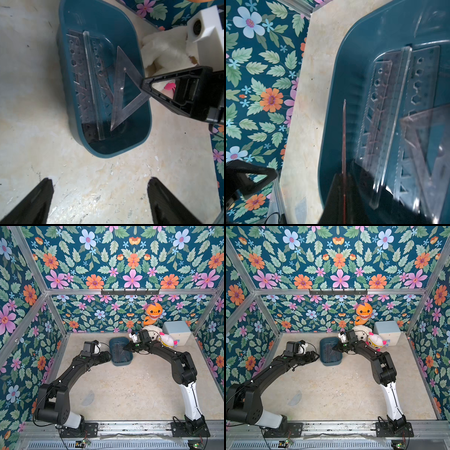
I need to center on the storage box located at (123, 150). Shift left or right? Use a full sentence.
The storage box located at (123, 150) is positioned to the gripper's right.
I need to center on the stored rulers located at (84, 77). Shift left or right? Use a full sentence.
The stored rulers located at (84, 77) is positioned to the gripper's left.
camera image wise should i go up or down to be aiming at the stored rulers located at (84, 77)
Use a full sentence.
Aiming the end effector at the stored rulers located at (84, 77) requires, in the camera image, a move up.
